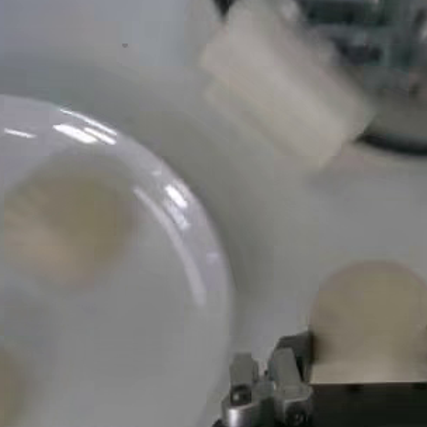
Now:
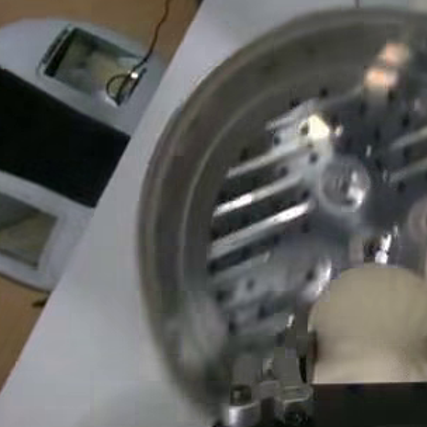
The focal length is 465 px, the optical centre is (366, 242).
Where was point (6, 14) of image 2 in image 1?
out of view
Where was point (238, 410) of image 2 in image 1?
on the gripper
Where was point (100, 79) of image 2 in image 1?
out of view
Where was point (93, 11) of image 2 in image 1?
out of view
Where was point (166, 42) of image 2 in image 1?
out of view
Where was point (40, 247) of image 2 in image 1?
out of view
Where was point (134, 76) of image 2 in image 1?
out of view
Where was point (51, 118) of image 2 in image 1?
out of view
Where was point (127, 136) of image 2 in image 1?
out of view
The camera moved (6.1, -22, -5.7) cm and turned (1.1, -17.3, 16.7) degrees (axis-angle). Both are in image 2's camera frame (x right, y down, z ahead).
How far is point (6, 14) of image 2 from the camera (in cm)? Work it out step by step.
Same point in image 1: out of view, so can't triangulate
Depth: about 104.0 cm
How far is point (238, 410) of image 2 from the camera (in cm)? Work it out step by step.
Same point in image 1: it moves with the camera, so can't triangulate
Depth: about 14.1 cm
